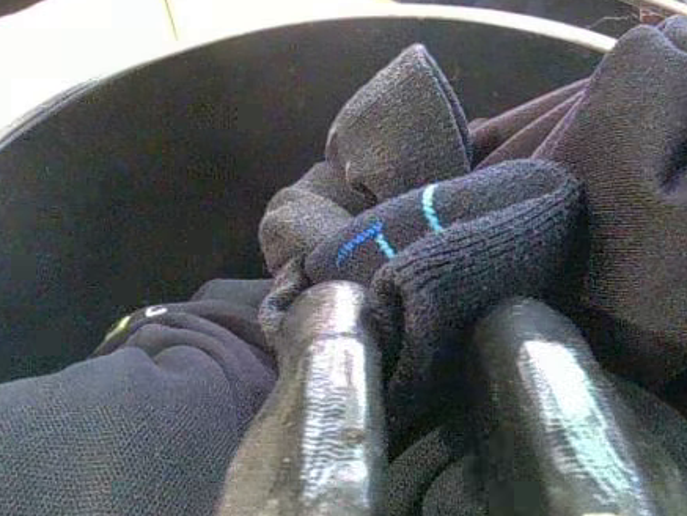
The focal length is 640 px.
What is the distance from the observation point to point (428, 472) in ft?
0.304

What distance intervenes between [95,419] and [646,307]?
0.104 m

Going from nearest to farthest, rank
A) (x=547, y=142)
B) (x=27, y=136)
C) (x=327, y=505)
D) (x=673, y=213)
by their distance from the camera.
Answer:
(x=327, y=505), (x=673, y=213), (x=547, y=142), (x=27, y=136)

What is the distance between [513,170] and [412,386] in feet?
0.136

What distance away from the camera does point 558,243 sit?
0.096 m

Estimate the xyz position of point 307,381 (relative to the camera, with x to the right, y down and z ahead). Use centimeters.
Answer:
(-0.4, 1.3, 6.8)

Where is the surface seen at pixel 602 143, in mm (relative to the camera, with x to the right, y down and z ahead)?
(41, -18, 100)

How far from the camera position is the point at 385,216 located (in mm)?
109

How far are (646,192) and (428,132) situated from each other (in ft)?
0.180

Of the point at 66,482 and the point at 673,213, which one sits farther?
the point at 66,482

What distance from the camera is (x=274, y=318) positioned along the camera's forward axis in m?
0.113

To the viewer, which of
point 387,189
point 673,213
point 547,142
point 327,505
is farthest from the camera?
point 387,189

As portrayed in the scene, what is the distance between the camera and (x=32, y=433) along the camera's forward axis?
0.124m

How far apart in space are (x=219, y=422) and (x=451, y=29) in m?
0.208

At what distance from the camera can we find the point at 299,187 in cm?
16.2

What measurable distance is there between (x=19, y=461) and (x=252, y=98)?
0.694ft

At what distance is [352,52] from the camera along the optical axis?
29.1cm

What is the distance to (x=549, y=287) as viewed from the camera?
96mm

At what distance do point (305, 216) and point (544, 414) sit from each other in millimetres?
93

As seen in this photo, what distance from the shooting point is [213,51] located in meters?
0.278

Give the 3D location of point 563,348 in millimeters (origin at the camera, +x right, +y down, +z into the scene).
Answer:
(26, 11, 75)
